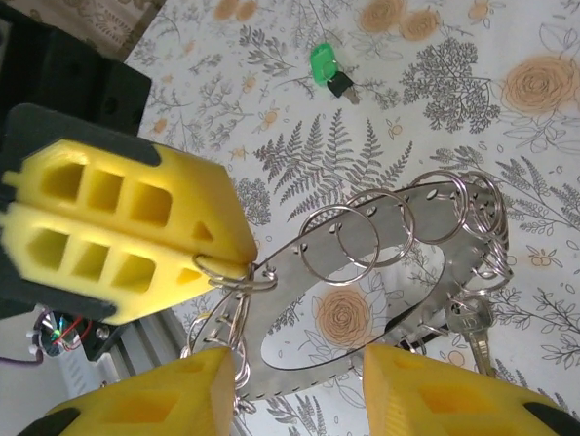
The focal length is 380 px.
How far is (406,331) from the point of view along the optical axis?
0.217 m

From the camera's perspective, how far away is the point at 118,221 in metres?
0.101

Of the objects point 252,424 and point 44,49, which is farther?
point 252,424

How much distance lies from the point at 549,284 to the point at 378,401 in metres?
0.172

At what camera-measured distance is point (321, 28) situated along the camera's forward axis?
13.96 inches

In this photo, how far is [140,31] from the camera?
618mm

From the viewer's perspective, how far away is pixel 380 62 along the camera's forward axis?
0.305m

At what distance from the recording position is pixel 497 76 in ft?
0.822

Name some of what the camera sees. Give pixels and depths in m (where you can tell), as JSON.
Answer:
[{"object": "silver key", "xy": [477, 341], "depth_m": 0.208}, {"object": "keyring", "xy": [223, 273]}]

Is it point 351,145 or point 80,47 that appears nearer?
point 80,47

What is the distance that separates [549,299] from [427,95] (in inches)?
6.20

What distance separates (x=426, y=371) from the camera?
0.074 m

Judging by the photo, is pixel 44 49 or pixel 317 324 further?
pixel 317 324

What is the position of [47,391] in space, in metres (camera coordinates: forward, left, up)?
(0.417, 0.268, -0.191)

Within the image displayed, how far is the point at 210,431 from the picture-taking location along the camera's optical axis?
7.1cm

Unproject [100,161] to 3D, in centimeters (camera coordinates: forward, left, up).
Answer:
(9.9, 4.9, 1.5)

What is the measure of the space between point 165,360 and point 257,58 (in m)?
0.307

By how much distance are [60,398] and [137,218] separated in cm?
40.8
